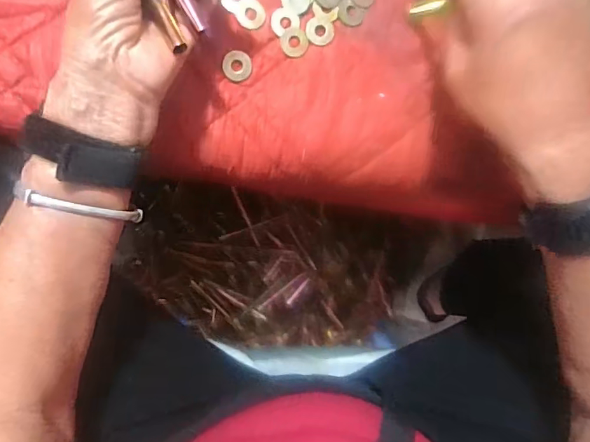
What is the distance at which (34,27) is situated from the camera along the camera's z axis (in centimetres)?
34.2

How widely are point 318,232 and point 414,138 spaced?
0.340 meters

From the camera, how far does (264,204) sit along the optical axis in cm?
68.3

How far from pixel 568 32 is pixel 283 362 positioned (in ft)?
1.324

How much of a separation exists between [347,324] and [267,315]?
150 mm

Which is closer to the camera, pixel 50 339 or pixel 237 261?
pixel 50 339

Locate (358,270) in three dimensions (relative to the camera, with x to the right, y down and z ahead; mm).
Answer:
(100, 79, 774)

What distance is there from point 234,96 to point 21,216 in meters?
0.168

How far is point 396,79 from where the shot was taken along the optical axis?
387 mm

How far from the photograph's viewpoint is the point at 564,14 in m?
0.255

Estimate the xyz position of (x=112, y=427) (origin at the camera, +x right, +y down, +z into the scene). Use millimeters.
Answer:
(-139, 158, 374)

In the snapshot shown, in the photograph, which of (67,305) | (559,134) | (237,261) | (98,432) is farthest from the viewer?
(237,261)

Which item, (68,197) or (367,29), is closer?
(68,197)

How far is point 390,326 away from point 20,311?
0.644 meters

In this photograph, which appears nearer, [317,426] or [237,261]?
[317,426]

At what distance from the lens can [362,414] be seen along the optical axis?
0.401m

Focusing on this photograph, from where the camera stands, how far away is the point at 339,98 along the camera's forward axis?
38.2 centimetres

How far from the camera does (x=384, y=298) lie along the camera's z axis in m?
0.808

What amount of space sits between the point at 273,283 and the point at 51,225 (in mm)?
450

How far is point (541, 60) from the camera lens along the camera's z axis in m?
0.255

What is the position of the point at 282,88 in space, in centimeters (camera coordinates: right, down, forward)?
(-0.9, -10.0, 37.2)

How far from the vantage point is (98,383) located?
37.8cm

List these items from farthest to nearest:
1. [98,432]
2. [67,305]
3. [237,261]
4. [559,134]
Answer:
[237,261], [98,432], [67,305], [559,134]
